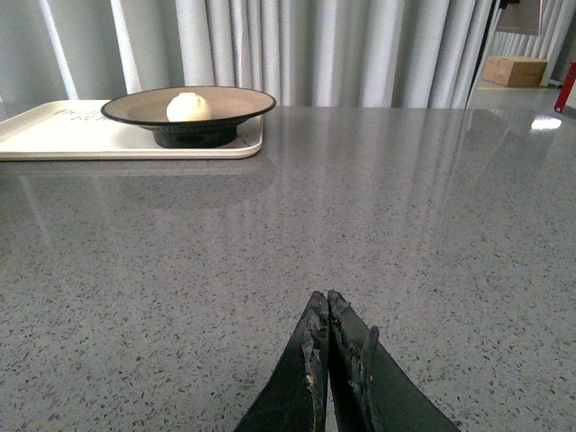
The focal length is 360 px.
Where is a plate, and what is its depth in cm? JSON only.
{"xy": [136, 110], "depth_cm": 49.2}
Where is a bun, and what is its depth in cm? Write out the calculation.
Location: (187, 107)
Opposite edges: (167, 108), (209, 105)
Size in pixels = √((209 - 167)² + (108 - 105)²) = 42 px
Actual size ≈ 5.3 cm
Depth = focal length · actual size / size in pixels = 360 · 5.3 / 42 = 45.4 cm
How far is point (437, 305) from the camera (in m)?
0.23
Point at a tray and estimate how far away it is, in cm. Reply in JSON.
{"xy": [54, 135], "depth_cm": 49.8}
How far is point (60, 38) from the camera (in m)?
0.62
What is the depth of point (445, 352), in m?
0.20
